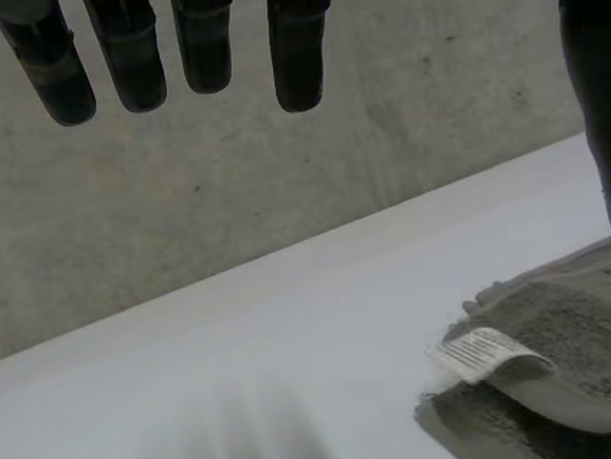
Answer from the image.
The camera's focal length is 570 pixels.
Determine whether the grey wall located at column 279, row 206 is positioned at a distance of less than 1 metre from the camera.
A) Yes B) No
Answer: A
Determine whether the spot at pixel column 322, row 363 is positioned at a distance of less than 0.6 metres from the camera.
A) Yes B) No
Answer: A
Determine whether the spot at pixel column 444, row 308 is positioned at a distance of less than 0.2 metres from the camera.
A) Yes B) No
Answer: B
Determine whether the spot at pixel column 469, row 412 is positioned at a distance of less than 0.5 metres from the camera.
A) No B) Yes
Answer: B
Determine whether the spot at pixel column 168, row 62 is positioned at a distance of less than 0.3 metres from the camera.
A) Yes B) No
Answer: B
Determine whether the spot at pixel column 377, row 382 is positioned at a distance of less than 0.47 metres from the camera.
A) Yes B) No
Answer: A
